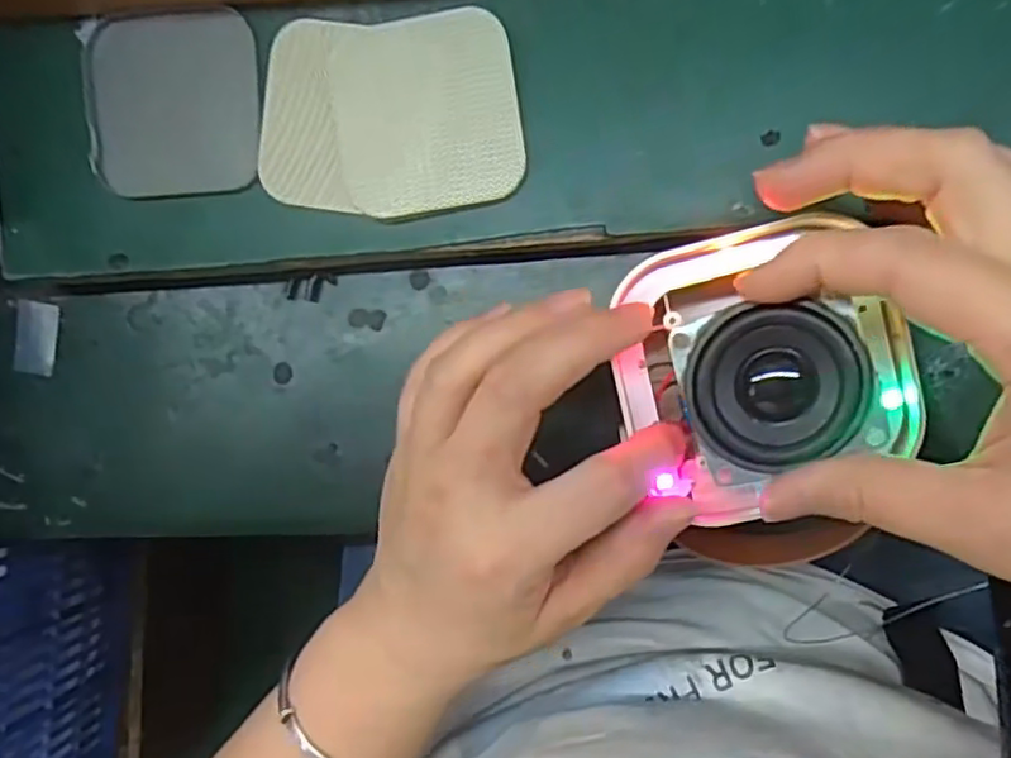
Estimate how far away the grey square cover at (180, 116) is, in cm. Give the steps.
Endpoints: (172, 13), (172, 197)
True size ≈ 6.8 cm
Apparent size = 197 - 13 = 184 px
Focal length ≈ 800 px
Depth = focal length · true size / apparent size = 800 · 6.8 / 184 = 29.6 cm
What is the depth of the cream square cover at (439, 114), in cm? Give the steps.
Endpoints: (410, 18), (443, 211)
True size ≈ 7.0 cm
Apparent size = √((443 - 410)² + (211 - 18)²) = 196 px
Depth = focal length · true size / apparent size = 800 · 7.0 / 196 = 28.6 cm
